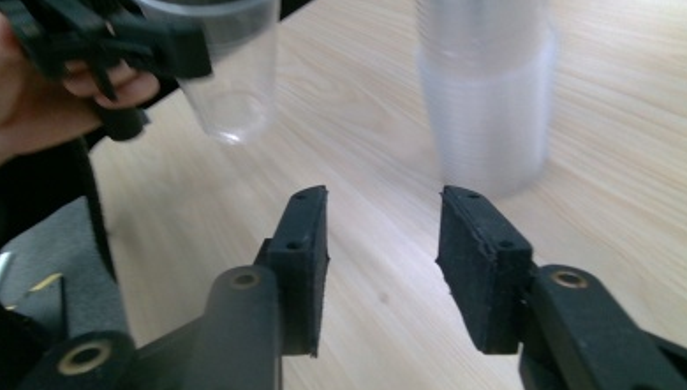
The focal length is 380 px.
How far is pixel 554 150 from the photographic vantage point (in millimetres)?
251

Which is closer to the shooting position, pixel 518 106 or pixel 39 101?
pixel 518 106

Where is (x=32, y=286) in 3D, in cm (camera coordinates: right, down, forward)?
(-120.8, 35.6, 150.5)

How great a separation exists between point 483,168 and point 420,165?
0.064 meters

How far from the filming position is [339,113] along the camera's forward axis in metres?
0.353

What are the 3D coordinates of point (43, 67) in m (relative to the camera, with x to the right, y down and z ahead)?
(-0.126, -0.053, 0.161)

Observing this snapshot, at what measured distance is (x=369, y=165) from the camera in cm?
30.0

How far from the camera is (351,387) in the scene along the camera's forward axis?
0.665 feet

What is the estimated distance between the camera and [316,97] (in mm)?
381

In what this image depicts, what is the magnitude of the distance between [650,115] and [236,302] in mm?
289

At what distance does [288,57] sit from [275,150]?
0.161 metres

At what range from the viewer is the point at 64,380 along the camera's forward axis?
0.053 meters

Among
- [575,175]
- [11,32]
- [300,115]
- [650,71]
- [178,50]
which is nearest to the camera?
[178,50]

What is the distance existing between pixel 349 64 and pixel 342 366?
0.297m

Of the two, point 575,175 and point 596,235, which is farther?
point 575,175

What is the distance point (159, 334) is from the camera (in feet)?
0.874

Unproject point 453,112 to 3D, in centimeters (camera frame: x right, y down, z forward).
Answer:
(5.9, -4.4, 20.2)

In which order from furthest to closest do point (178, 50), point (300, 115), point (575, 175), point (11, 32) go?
1. point (300, 115)
2. point (575, 175)
3. point (11, 32)
4. point (178, 50)

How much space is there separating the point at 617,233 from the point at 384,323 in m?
0.137

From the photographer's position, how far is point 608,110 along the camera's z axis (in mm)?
256

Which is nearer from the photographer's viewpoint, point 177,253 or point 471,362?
point 471,362

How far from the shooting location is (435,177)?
27.0cm

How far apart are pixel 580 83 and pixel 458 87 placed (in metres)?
0.153
